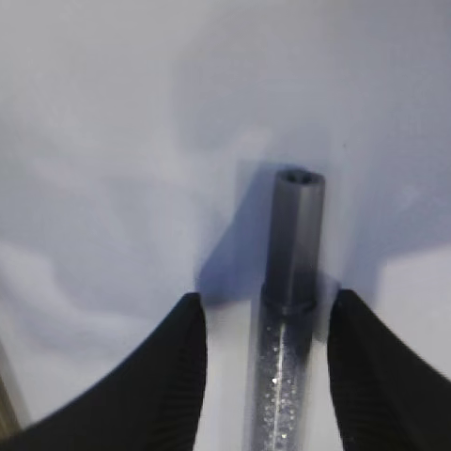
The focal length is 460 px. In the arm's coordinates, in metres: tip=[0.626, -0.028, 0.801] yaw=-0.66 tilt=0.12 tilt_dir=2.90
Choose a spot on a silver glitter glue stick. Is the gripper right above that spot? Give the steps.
Silver glitter glue stick: pixel (286, 376)
Where the gripper would land: (264, 304)
Offset right in the image ~ 0.007 m
Offset up in the image ~ -0.015 m
Image right, in the arm's axes = (cos(yaw), sin(yaw)) = (cos(-0.66), sin(-0.66)) = (0.790, -0.613)
Image up, in the arm's axes = (-sin(yaw), cos(yaw)) = (0.613, 0.790)
Move = offset right * image right + offset up * image up = 0.007 * (0.790, -0.613) + (-0.015) * (0.613, 0.790) = (-0.004, -0.016) m
Goal = tip + move = (0.626, -0.028) + (-0.004, -0.016) = (0.622, -0.044) m
Length of the move = sqrt((-0.004)**2 + (-0.016)**2) = 0.016 m
Lined up (within 0.02 m)? 0.016 < 0.02, so yes
